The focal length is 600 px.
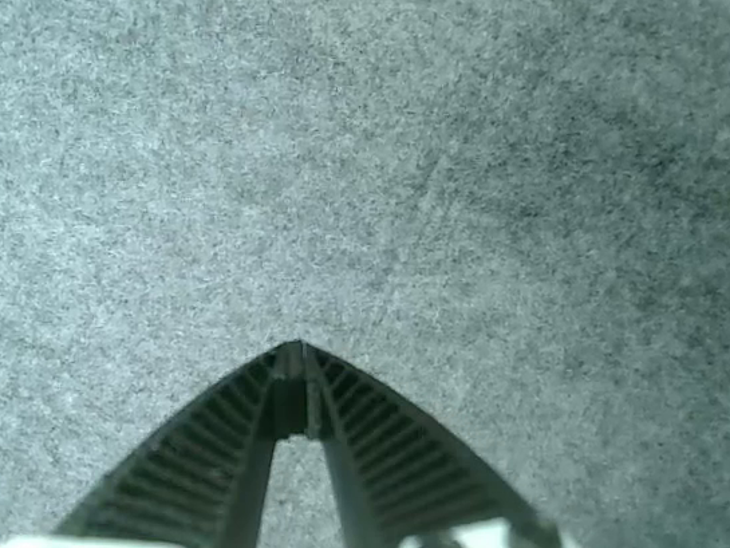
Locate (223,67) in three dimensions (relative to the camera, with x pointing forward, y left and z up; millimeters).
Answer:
(235, 56, 82)

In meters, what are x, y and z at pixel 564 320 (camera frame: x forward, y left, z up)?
(0.250, -0.081, -0.019)

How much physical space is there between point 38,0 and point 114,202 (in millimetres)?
84

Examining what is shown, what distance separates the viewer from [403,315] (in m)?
0.250

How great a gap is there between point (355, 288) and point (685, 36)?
0.513 feet

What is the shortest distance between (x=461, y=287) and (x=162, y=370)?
0.432 feet

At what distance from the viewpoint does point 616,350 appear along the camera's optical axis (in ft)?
0.825

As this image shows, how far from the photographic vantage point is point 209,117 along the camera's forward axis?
23.9cm

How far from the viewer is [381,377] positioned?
0.838ft

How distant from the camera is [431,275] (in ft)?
0.812

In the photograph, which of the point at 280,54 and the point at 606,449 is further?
the point at 606,449

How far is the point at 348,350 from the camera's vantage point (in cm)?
25.4

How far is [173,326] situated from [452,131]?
5.53 inches

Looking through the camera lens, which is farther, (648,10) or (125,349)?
(125,349)

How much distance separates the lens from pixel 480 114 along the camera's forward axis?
235mm

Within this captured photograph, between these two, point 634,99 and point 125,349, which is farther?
point 125,349

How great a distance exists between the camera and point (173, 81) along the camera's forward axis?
0.237 m

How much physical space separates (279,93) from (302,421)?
156 mm

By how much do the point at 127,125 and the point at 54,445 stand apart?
0.145 meters

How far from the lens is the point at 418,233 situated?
0.803 feet

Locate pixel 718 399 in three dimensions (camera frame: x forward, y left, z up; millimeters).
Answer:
(255, -144, -51)
